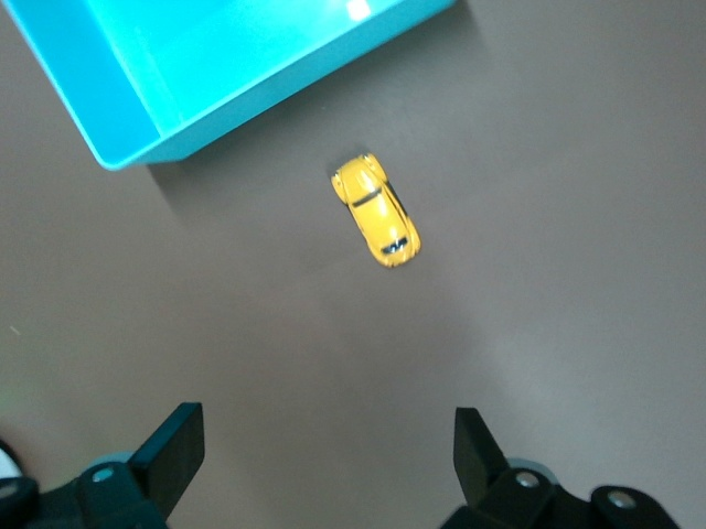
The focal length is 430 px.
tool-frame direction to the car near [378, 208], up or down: up
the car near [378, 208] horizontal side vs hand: right
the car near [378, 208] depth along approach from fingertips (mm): 225
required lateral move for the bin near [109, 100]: left
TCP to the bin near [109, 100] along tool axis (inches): 8.5
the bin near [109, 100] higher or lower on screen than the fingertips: higher
